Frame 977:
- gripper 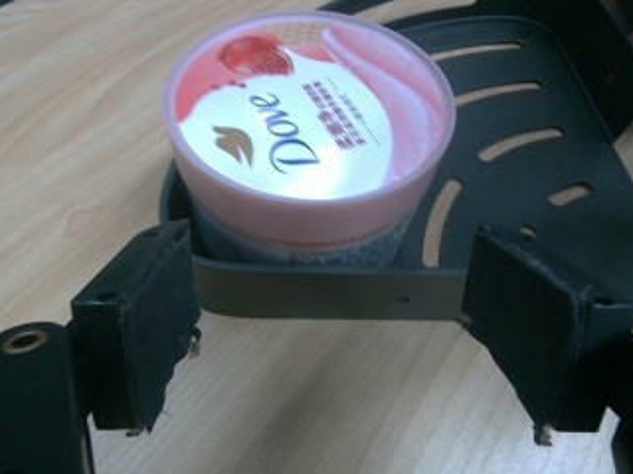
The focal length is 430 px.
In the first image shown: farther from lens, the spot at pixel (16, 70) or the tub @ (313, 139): spot at pixel (16, 70)
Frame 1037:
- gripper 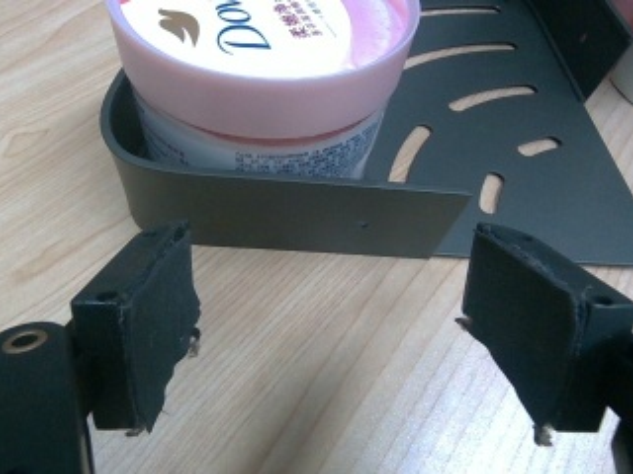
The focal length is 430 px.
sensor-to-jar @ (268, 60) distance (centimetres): 11.2
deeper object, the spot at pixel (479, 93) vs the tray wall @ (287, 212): spot at pixel (479, 93)
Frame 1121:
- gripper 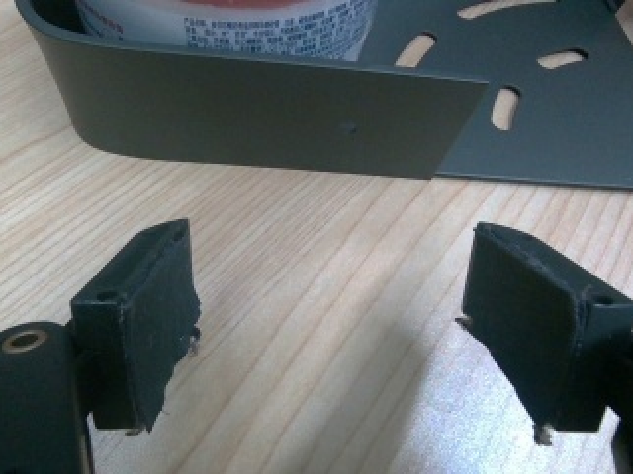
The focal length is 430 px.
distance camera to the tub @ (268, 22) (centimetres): 9.9
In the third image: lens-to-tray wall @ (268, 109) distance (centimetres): 11.6
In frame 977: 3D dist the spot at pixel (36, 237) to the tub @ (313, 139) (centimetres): 14.1
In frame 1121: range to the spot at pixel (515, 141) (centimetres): 15.6
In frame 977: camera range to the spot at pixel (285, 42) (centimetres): 15.8
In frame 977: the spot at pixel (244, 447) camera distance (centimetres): 14.9
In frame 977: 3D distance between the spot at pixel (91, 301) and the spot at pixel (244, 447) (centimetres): 10.8
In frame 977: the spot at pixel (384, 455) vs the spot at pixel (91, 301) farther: spot at pixel (384, 455)
